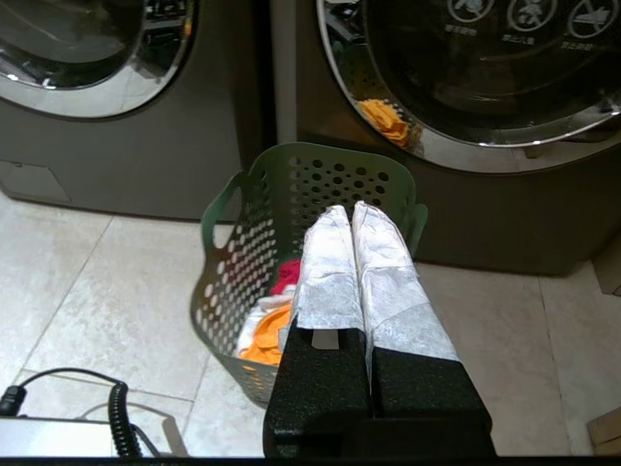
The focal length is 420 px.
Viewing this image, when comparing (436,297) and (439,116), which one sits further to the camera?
(436,297)

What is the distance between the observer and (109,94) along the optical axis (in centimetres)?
72.2

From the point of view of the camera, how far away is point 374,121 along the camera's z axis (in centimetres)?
66.7

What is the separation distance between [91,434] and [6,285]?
577 mm

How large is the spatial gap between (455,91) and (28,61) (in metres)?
0.706

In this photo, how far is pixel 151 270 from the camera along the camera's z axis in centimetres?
92.1

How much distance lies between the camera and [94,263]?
0.928m

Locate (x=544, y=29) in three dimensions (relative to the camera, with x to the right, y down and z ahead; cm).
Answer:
(30.0, -26.0, 52.3)

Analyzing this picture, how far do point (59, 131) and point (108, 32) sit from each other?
261mm

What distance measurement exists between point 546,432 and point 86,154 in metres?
1.026

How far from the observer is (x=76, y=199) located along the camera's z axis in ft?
3.193

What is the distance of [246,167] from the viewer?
33.73 inches

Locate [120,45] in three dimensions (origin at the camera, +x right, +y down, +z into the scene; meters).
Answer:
(-0.305, -0.302, 0.673)

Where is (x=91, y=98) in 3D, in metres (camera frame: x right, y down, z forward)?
(-0.380, -0.235, 0.729)

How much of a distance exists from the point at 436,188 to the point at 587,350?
1.529ft

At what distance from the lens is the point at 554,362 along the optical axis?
815mm

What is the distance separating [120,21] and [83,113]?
0.198 meters

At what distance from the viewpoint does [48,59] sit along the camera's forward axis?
0.715m

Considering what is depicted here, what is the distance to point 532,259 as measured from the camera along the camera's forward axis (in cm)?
87.6
